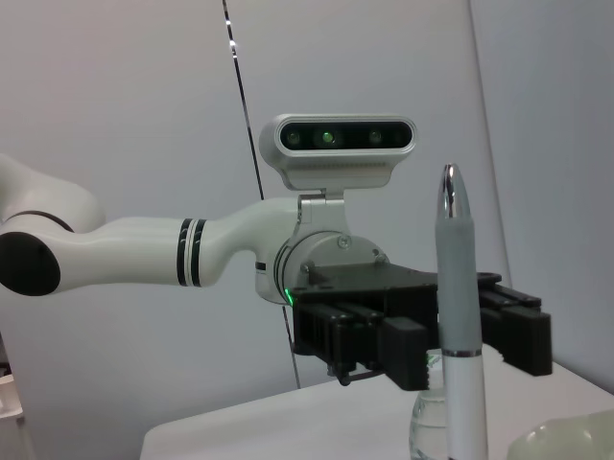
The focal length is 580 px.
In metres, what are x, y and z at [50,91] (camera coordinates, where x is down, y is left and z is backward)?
(-0.198, 0.370, -0.826)

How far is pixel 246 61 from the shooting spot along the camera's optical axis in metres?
0.871

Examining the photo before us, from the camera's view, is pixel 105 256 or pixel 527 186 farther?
pixel 527 186

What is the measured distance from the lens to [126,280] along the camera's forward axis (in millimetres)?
540

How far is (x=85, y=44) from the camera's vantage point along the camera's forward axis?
0.831m

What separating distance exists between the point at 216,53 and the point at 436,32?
1.124ft

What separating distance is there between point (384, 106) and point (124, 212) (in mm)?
424

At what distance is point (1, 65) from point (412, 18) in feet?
1.967

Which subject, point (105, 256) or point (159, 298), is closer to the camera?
point (105, 256)

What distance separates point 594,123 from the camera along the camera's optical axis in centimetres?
68.5

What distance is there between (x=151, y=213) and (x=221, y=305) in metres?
0.174

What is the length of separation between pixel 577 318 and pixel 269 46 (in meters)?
0.585

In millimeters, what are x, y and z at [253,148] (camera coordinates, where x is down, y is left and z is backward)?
(-128, 91, -887)

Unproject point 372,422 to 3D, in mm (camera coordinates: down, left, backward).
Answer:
(249, -77, -761)

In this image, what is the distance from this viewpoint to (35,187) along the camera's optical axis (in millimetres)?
607

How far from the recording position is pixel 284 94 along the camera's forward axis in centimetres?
88.3

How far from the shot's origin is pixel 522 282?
2.985 ft

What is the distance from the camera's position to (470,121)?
36.53 inches

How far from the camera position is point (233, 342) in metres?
0.902

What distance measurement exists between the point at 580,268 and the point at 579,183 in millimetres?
113

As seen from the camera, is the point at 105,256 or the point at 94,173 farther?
the point at 94,173
